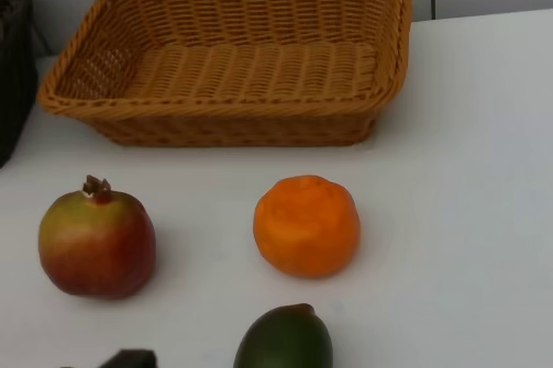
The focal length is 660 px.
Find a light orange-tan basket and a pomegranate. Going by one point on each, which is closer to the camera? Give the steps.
Light orange-tan basket: at (219, 125), depth ≈ 53.2 cm
Pomegranate: at (97, 242), depth ≈ 42.4 cm
Compare the depths: 42.4 < 53.2
Closer: pomegranate
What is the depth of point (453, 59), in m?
0.622
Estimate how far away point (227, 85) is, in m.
0.632
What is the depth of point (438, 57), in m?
0.627
